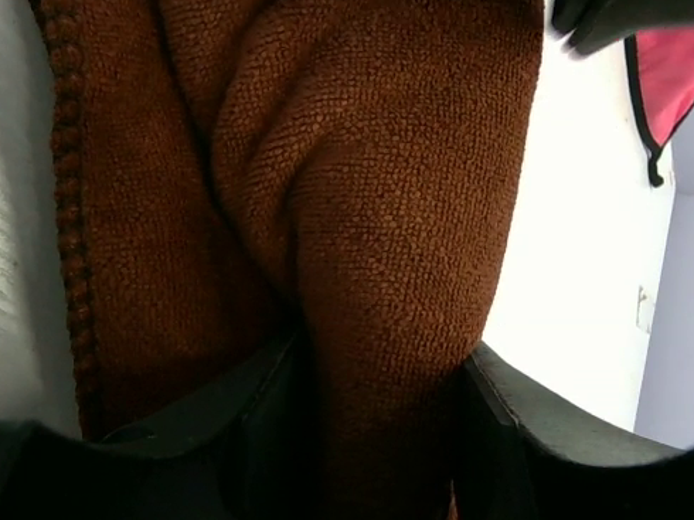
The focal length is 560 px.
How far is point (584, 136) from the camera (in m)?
0.40
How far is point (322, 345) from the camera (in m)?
0.11
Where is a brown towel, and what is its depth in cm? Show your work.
Pixel: (295, 94)
Edges: (63, 256), (502, 256)
Size in pixels = 502 - 63 = 439 px
Physical size ~ 8.8 cm
Depth = focal length * physical size / size in pixels = 560 * 8.8 / 439 = 11.2 cm
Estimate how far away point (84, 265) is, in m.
0.11
